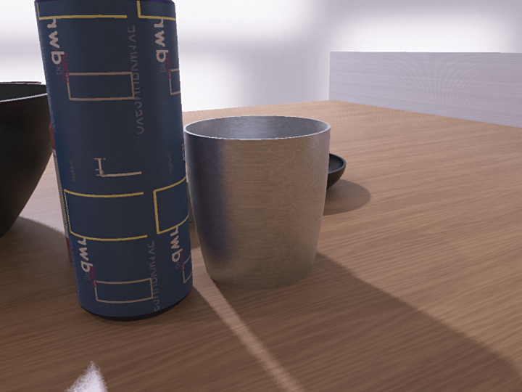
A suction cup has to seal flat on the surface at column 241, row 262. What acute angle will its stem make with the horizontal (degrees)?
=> 9°
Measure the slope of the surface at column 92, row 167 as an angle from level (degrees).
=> 90°
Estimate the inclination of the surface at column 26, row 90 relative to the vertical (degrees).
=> 9°
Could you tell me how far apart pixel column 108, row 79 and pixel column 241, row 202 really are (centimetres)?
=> 7.6 cm
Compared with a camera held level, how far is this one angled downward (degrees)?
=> 18°
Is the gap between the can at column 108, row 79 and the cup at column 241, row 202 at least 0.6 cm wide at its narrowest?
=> no
